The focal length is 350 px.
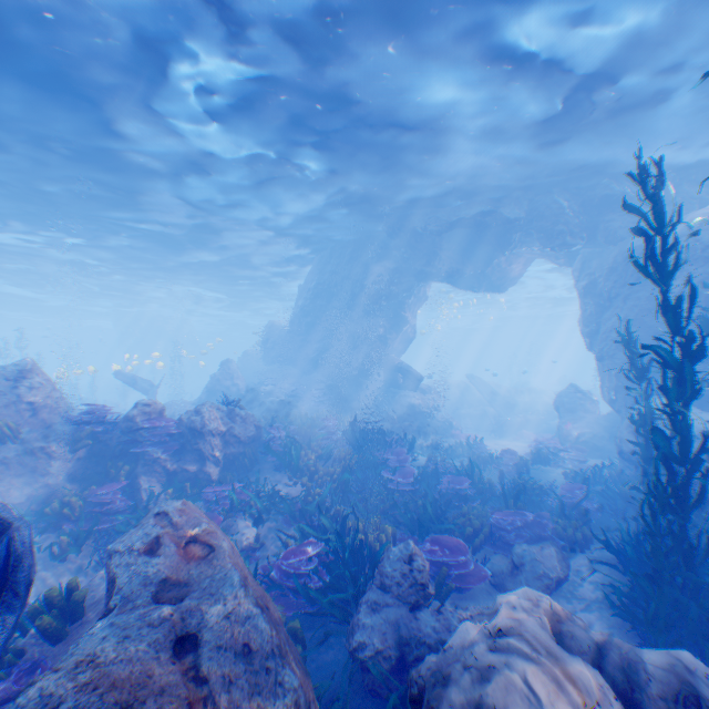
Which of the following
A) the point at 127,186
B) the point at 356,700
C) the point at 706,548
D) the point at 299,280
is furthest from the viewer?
the point at 299,280

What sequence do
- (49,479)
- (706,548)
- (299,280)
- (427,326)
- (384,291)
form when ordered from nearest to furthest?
(706,548) → (49,479) → (384,291) → (299,280) → (427,326)

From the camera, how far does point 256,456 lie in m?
12.0

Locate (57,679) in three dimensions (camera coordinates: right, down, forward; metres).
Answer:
(-2.38, 2.60, 2.83)

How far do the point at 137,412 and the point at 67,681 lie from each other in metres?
8.39

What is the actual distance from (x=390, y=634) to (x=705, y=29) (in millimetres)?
15068

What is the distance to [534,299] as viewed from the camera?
42.0m

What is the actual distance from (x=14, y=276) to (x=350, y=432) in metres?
35.7

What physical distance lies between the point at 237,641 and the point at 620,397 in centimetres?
1690

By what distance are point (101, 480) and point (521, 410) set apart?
29671 millimetres

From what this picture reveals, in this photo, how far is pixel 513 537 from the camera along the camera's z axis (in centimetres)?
898

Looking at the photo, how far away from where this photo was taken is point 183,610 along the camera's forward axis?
3.89 m

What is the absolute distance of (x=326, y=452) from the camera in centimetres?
1184

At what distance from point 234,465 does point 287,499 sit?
2591 mm

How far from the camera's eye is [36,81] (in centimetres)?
1026

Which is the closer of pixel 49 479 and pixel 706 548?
pixel 706 548

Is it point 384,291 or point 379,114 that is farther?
point 384,291

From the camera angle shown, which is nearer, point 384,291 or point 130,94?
point 130,94

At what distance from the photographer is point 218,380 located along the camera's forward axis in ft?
76.8

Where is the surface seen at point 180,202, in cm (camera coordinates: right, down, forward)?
(-865, -755, 1758)

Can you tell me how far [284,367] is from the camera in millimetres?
27656

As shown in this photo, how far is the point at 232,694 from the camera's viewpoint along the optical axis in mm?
3271

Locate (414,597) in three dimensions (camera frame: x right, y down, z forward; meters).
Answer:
(0.96, 3.87, 5.64)
